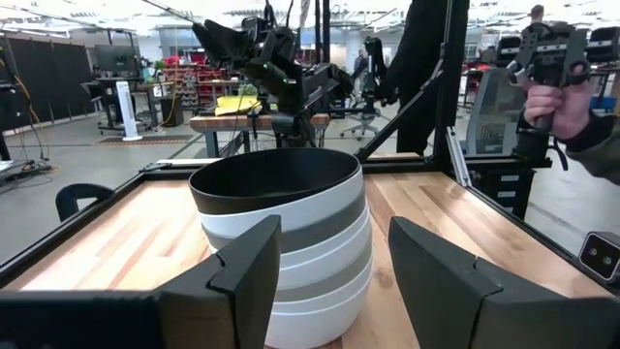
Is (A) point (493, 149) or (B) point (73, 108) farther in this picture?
(B) point (73, 108)

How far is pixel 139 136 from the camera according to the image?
5035 millimetres

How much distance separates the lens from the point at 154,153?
4098mm

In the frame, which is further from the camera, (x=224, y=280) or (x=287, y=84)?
(x=287, y=84)

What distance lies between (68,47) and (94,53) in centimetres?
37.4

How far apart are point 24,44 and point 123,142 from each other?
6.045ft

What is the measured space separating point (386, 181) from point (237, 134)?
1.438 metres

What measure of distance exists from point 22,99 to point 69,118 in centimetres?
180.2

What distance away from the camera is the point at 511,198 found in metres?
0.825

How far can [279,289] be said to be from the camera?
0.254m

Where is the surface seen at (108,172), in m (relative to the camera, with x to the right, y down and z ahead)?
(-2.219, -0.058, 3.399)

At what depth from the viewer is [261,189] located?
361 mm

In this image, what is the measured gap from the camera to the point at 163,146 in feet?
14.528

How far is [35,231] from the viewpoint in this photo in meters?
2.365

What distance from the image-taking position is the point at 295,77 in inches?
24.69

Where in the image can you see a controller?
(547, 77)

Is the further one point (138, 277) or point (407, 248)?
point (138, 277)

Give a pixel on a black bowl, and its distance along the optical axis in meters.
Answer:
(276,179), 0.364 meters

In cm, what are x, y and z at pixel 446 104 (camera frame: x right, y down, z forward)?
(32.1, -17.5, 74.9)
